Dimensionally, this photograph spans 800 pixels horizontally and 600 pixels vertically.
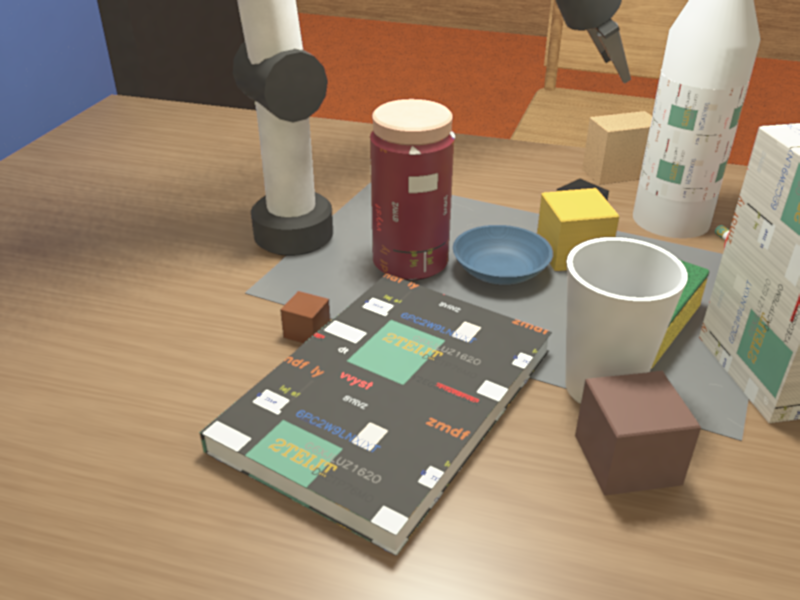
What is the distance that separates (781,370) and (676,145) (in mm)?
265

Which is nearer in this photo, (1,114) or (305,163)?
(305,163)

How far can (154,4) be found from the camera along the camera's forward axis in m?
1.687

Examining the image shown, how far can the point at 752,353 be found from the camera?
550 mm

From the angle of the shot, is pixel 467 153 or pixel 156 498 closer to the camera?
pixel 156 498

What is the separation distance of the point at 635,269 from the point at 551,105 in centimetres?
137.5

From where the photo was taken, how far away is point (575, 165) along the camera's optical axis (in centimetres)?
88.8

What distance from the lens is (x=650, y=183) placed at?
742 millimetres

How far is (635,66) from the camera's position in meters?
1.828

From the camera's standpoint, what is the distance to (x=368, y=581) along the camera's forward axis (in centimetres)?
43.7

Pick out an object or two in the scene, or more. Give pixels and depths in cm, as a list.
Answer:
- box (616, 147): 82.4 cm
- block (635, 432): 45.9 cm

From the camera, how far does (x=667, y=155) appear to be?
0.715 m

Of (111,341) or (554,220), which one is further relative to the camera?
(554,220)

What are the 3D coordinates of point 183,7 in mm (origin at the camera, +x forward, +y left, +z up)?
(1800, 509, 688)

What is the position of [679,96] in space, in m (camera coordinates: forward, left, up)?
(0.683, -0.249, 0.182)

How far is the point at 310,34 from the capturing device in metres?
3.884

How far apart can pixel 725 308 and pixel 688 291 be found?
39 mm

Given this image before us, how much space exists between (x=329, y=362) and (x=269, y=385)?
0.048 metres
